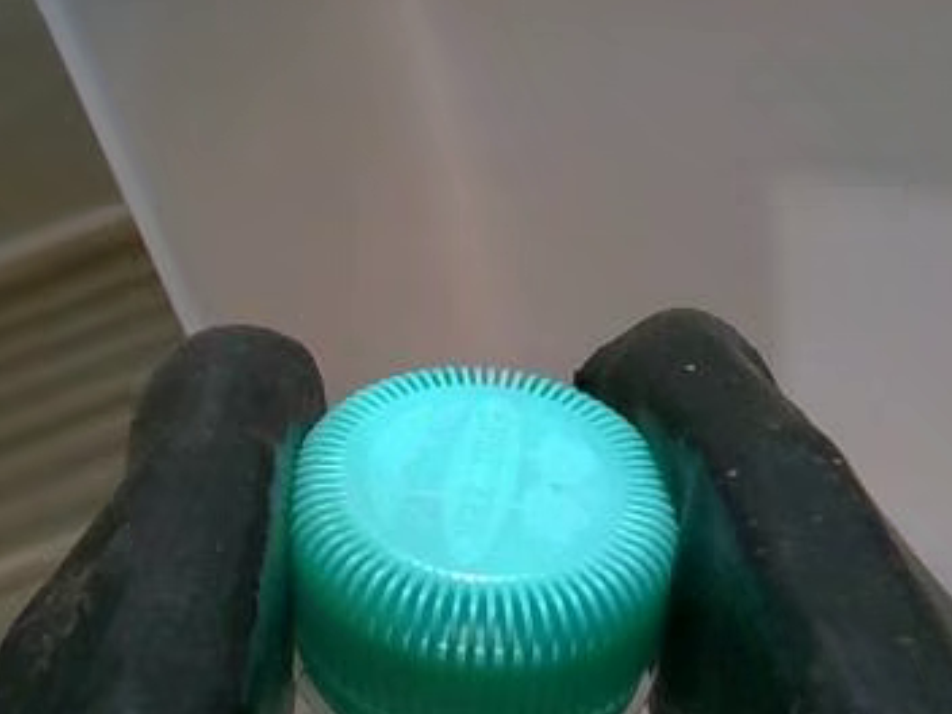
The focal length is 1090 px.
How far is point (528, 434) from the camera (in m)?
0.08
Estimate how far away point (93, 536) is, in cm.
6.6
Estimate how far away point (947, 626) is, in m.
0.06
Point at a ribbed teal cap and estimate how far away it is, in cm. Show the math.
Position in the image: (482, 512)
Edge pixels: (296, 569), (669, 569)
Span in the image = 669 − 296 = 373 px
Real span ≈ 2.5 cm
Distance from the camera = focal length × real span / span in the image = 1090 × 2.5 / 373 = 7.3 cm
